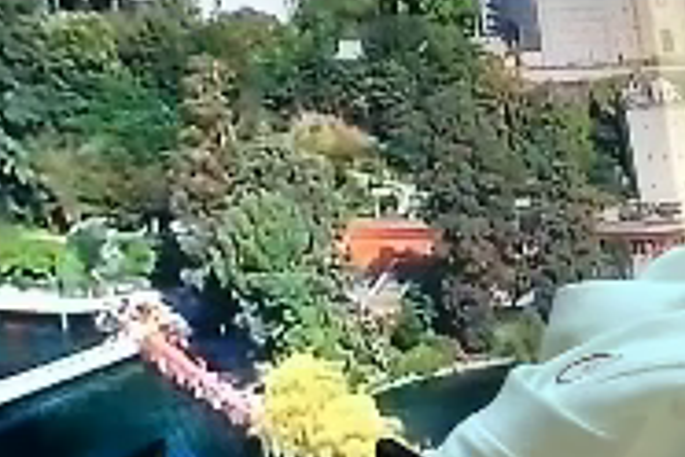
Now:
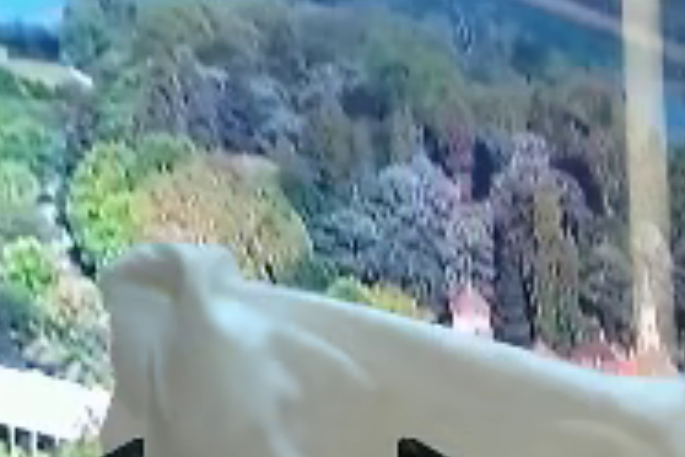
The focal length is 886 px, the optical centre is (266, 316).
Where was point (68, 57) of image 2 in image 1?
out of view
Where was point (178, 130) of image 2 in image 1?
out of view
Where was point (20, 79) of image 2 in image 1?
out of view
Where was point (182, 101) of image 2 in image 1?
out of view
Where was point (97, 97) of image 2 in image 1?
out of view
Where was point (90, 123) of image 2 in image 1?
out of view
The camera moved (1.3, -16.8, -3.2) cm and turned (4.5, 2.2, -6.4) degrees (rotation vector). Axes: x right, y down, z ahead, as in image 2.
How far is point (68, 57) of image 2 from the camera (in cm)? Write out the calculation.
In image 1: out of view, so can't triangulate
Estimated depth ~ 37.1 cm
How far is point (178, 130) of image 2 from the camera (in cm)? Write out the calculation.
In image 1: out of view, so can't triangulate
Estimated depth ~ 38.0 cm
